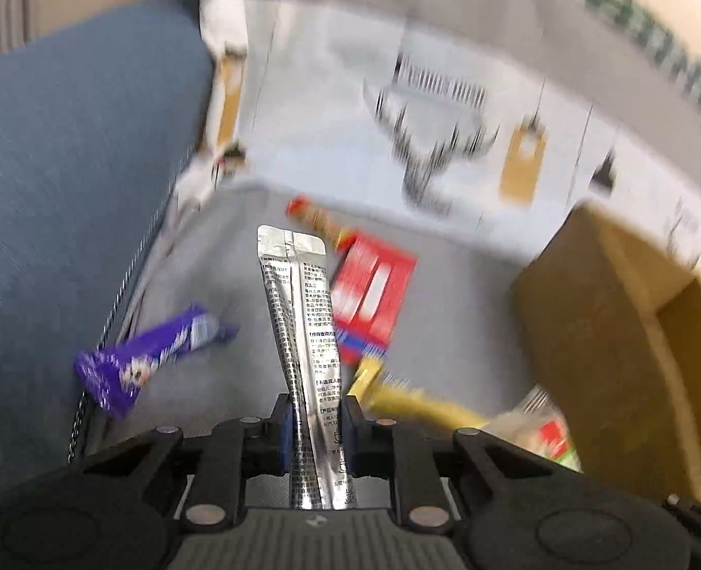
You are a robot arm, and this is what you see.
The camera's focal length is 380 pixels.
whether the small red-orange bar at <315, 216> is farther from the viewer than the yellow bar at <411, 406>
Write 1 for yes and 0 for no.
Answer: 1
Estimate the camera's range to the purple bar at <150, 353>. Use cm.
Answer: 17.9 centimetres
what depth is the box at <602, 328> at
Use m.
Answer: 0.250 metres
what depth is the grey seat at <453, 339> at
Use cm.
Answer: 32.0 centimetres
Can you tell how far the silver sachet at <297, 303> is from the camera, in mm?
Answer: 166 millimetres
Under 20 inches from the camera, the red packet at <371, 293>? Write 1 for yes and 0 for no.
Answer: 1
